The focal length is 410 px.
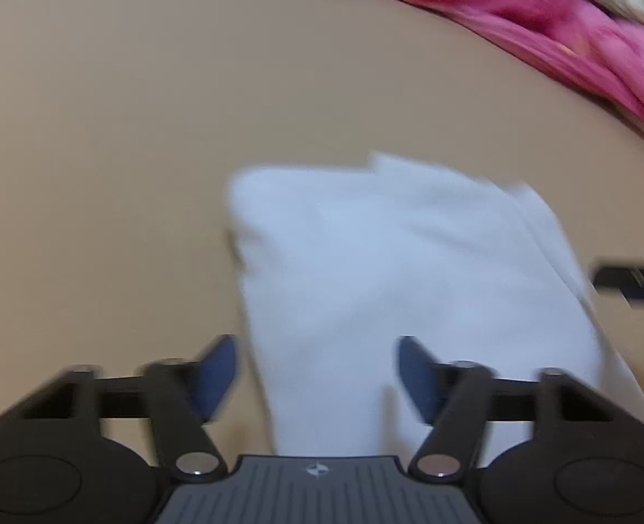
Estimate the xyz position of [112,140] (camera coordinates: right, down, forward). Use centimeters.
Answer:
(-22.3, -12.7, 38.4)

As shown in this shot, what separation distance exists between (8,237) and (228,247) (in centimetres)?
20.2

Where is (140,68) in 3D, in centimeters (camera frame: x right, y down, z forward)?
(-25.6, -26.9, 49.3)

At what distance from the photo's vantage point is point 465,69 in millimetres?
666

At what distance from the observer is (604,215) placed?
0.445 meters

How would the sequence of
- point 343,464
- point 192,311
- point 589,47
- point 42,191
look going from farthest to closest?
1. point 589,47
2. point 42,191
3. point 192,311
4. point 343,464

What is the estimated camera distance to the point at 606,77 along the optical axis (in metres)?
0.690

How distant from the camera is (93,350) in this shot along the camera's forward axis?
237mm

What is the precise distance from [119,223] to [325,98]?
31.0cm

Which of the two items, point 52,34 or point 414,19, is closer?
point 52,34

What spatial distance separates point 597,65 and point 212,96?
84.2 centimetres

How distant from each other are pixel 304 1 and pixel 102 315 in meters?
0.843

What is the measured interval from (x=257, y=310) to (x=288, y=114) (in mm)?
291

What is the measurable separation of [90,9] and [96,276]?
764mm

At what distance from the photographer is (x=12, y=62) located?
0.491m

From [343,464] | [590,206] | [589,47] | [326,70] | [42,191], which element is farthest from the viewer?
[589,47]

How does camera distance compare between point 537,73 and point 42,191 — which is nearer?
point 42,191

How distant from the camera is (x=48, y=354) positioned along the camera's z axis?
22.8cm

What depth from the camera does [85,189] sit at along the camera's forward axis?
1.083ft

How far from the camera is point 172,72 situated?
0.496 m

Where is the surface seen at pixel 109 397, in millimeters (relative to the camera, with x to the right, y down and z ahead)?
(-49, 32, 84)

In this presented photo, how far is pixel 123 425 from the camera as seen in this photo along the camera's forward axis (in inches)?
7.88

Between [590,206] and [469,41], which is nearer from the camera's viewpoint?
[590,206]
